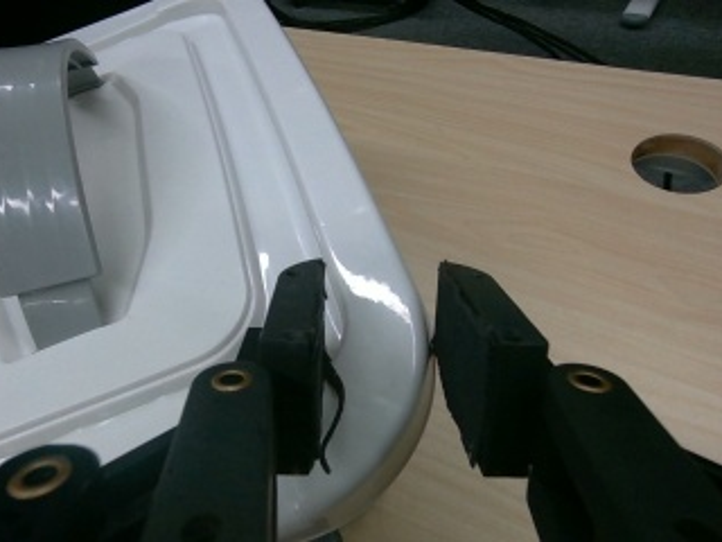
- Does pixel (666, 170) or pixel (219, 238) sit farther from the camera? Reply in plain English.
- Pixel (666, 170) is further away.
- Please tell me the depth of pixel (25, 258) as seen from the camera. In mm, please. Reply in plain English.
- Roughly 125 mm.
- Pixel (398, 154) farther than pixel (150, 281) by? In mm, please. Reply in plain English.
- I'd say 194 mm.
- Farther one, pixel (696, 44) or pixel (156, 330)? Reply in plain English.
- Pixel (696, 44) sits farther back.
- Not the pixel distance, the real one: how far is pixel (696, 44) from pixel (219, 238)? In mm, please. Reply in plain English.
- 1633 mm
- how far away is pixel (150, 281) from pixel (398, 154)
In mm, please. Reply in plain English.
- About 227 mm.
